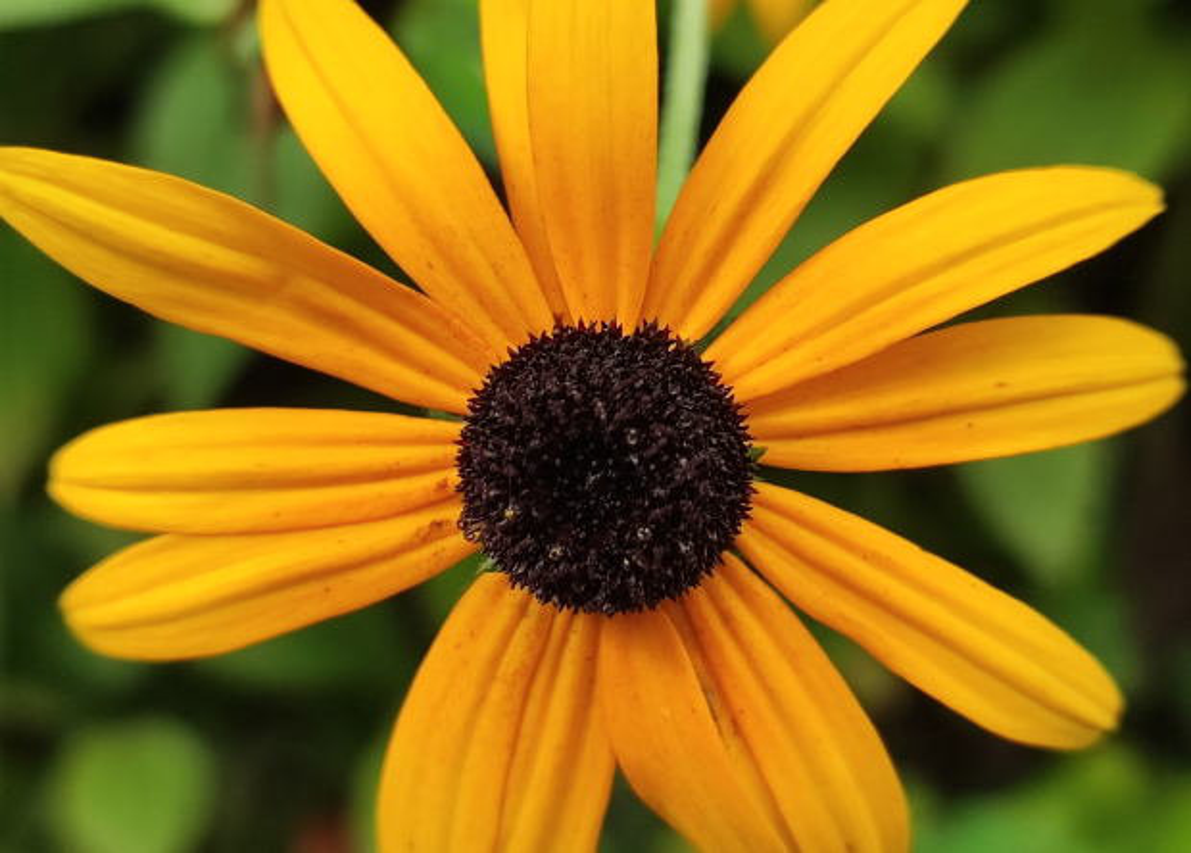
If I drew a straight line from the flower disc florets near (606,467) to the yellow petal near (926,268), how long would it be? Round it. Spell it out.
two centimetres
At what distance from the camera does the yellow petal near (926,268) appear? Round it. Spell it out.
nine centimetres
